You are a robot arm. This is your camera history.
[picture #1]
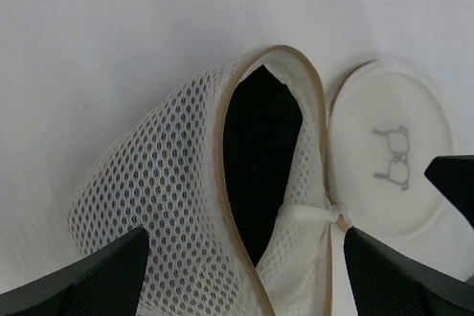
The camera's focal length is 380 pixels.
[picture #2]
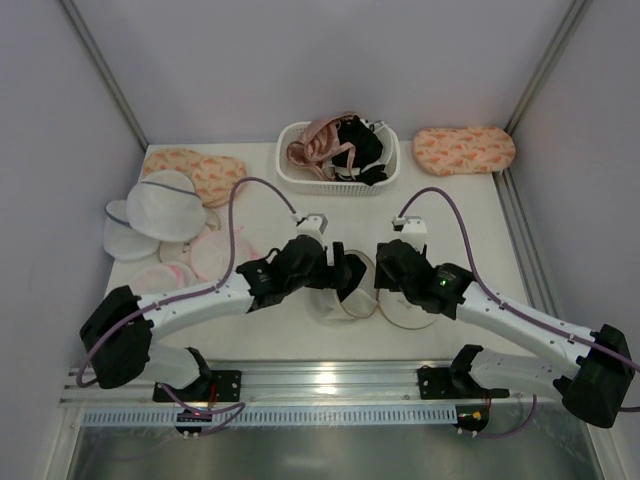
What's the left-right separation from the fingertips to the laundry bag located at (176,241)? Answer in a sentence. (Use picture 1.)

Measured left/right from the fingertips, the laundry bag located at (176,241) sits 3.1 centimetres left.

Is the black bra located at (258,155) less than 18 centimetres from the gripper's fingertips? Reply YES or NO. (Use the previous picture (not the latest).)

YES

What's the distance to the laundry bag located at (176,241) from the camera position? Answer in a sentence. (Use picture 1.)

The depth at the laundry bag located at (176,241) is 17.0 centimetres.

